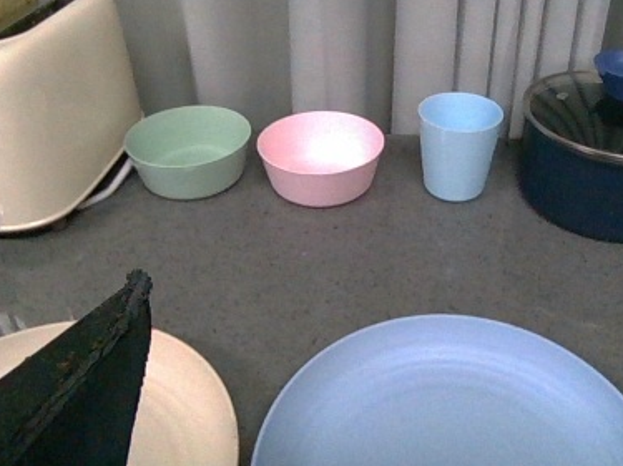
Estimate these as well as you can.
In the picture, does the matte light blue round plate at (451, 430) sit to the left or to the right of the jaws of the gripper?
right

If the gripper were moved 400 mm forward, would its fingertips stop short of the matte light blue round plate at (451, 430)? Reply YES or NO.
NO

